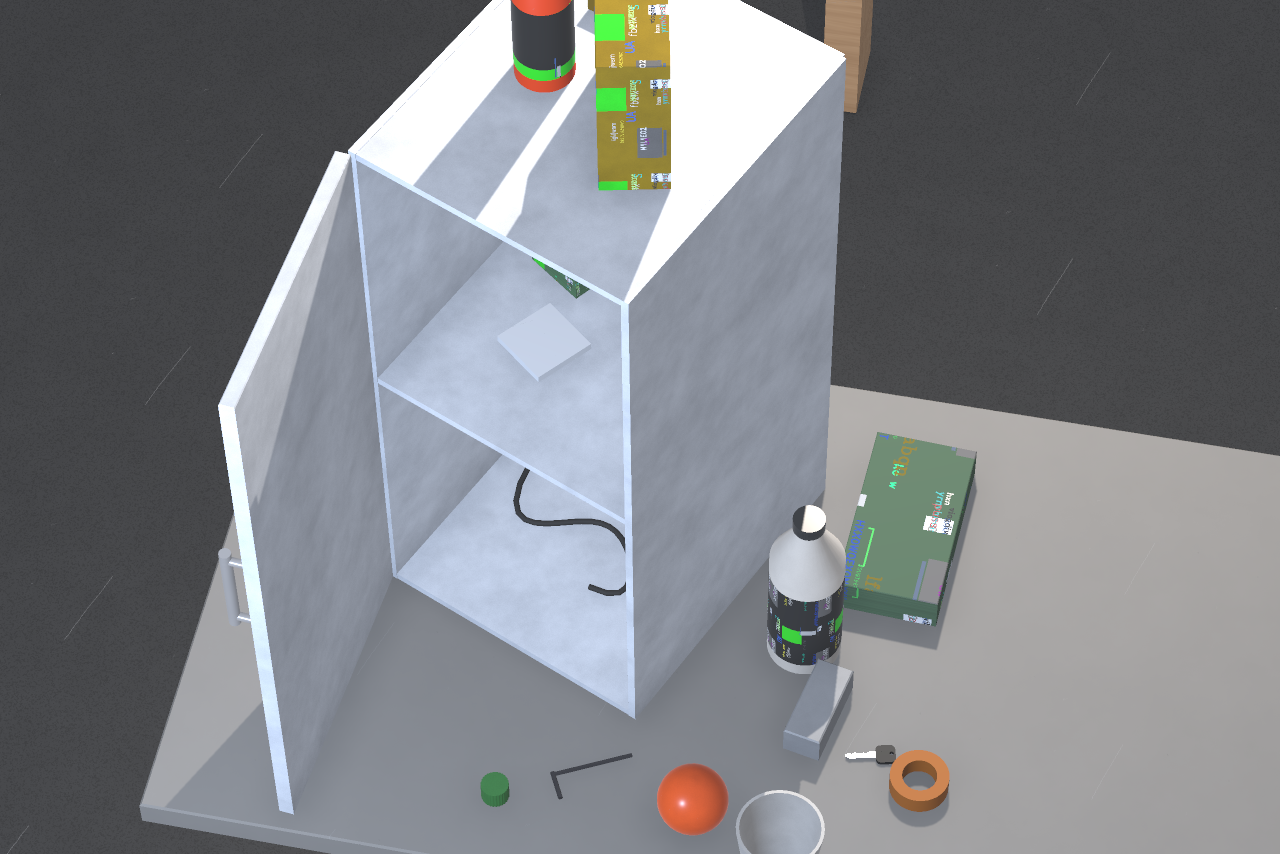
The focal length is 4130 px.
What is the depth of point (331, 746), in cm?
381.3
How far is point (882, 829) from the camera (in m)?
3.756
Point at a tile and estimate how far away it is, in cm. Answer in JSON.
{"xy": [544, 342], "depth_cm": 368.1}
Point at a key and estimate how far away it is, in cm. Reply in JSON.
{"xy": [877, 754], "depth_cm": 379.8}
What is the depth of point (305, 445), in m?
3.499
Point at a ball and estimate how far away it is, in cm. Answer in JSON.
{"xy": [692, 799], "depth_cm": 370.6}
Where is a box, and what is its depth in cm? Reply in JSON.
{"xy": [633, 94], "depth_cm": 329.7}
